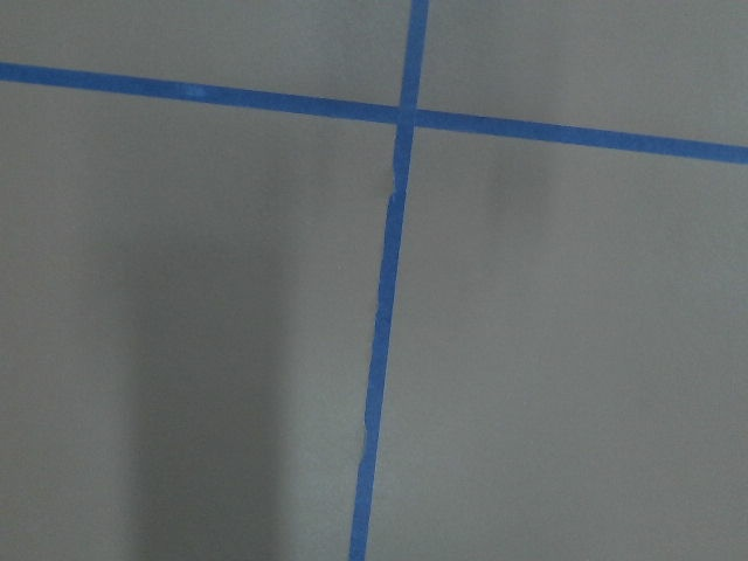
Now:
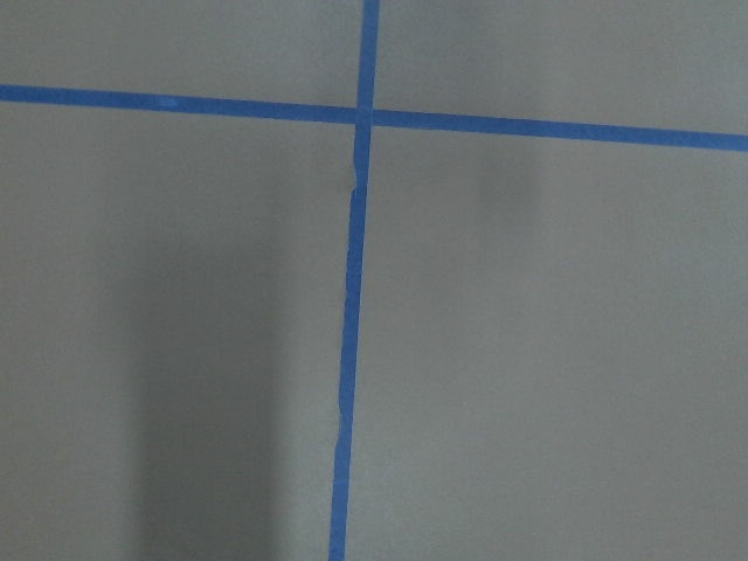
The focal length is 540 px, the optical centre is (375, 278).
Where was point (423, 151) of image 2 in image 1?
[468, 157]
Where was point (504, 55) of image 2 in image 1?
[560, 57]
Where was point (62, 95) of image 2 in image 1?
[83, 77]
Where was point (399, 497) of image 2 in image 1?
[422, 518]
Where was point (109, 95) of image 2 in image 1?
[133, 80]
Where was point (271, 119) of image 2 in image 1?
[307, 115]
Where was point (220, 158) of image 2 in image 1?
[250, 154]
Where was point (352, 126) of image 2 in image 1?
[393, 126]
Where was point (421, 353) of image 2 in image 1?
[453, 371]
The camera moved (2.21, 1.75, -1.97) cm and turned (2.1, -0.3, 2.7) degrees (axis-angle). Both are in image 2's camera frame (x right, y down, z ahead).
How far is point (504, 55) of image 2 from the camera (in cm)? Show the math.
Same point in image 1: (560, 57)
Lens distortion: small
Without the rotation = (560, 57) rotated by (-2.1, 0.3, -2.7) degrees = (550, 71)
Shift in x = 550 - 504 = 46 px
Pixels from centre = 550 - 375 = 175 px
Depth = (focal length * move right - pixels from centre * move ahead) / shift = (540 * 2.21 - 175 * (-1.97)) / 46 = (1193.4 - (-344.75)) / 46 = 1538.15 / 46 = 33.4 cm
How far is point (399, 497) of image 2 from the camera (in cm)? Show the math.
Same point in image 1: (422, 518)
Lens distortion: small
Without the rotation = (422, 518) rotated by (-2.1, 0.3, -2.7) degrees = (438, 540)
Shift in y = 540 - 497 = 43 px
Pixels from centre = 540 - 278 = 262 px
Depth = (focal length * move down - pixels from centre * move ahead) / shift = (540 * 1.75 - 262 * (-1.97)) / 43 = (945 - (-516.14)) / 43 = 1461.14 / 43 = 34.0 cm
